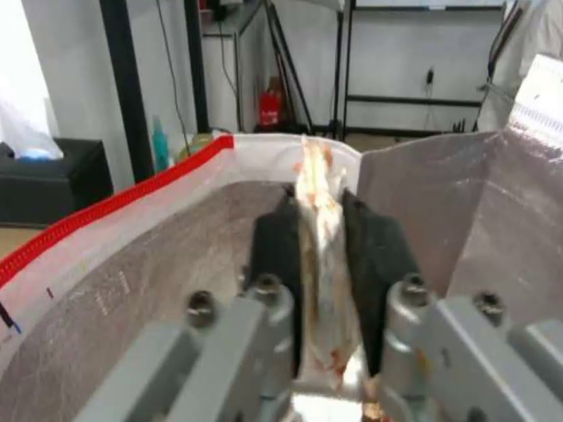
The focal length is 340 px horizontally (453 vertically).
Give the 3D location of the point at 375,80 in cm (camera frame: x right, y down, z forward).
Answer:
(85.1, -88.7, 300.5)

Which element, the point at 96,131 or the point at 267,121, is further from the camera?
the point at 267,121

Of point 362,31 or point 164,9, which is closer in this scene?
point 164,9

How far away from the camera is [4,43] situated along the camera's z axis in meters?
0.656

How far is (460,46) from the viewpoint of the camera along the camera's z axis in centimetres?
283.5

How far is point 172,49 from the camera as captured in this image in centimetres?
120.1

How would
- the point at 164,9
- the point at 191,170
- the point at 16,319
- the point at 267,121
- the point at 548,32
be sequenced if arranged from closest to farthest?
1. the point at 16,319
2. the point at 191,170
3. the point at 164,9
4. the point at 548,32
5. the point at 267,121

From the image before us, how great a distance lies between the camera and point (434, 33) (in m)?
2.808

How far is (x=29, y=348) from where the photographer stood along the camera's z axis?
0.171m

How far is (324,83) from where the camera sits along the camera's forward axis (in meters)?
3.003

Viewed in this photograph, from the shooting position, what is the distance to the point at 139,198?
0.187m

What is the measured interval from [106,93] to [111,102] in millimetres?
25

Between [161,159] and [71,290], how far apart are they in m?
0.880

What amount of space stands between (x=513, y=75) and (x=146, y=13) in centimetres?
170.1

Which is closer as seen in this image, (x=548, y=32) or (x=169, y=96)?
(x=169, y=96)

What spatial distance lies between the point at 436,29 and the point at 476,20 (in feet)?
1.067

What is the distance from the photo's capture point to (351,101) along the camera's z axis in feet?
10.029

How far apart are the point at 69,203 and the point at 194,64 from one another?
76.6 centimetres

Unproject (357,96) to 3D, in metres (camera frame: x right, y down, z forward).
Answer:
(0.690, -0.776, 3.013)

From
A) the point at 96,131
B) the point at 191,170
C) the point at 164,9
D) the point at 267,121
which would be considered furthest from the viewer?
the point at 267,121

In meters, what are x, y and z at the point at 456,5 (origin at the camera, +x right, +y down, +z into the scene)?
(1.358, -1.193, 2.547)

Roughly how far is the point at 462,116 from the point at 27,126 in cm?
327.9

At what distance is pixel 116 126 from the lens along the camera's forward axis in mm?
920
